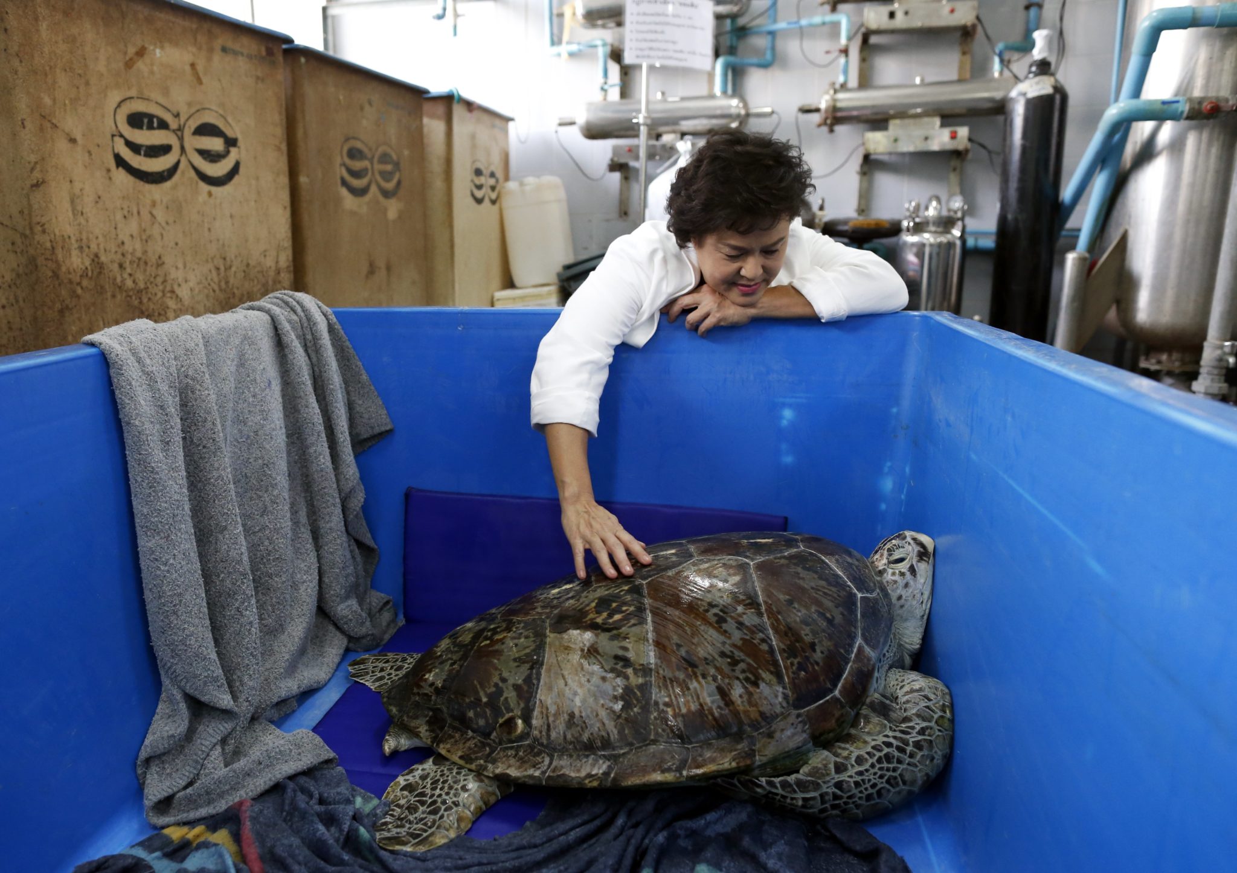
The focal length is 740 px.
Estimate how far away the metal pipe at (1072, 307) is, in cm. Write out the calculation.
Endpoints: (1079, 250), (1064, 350)
True size ≈ 33.3 cm
Size in the image = √((1079 - 1064)² + (350 - 250)²) = 101 px
Depth = focal length × true size / size in the image = 740 × 33.3 / 101 = 244.0 cm
